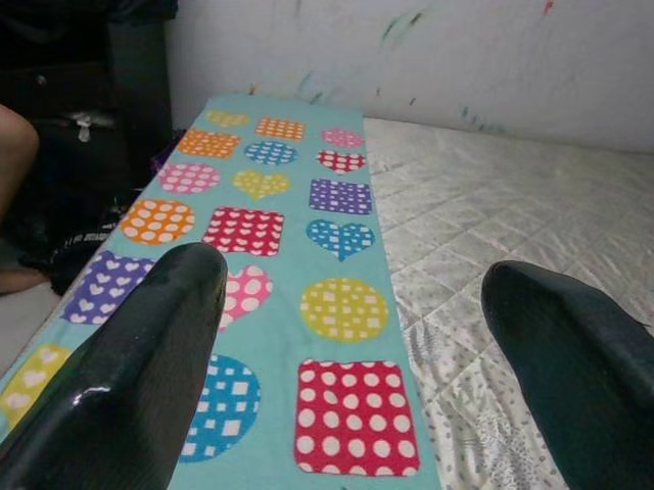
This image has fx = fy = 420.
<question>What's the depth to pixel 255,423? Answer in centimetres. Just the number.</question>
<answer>45.0</answer>
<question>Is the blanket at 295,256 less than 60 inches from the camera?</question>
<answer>Yes</answer>
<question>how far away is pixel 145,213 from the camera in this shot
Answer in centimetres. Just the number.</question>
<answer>73.7</answer>
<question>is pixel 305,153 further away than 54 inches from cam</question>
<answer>No</answer>
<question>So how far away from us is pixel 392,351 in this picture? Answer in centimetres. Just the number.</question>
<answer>55.8</answer>
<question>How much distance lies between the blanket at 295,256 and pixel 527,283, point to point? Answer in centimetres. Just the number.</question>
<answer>62.1</answer>
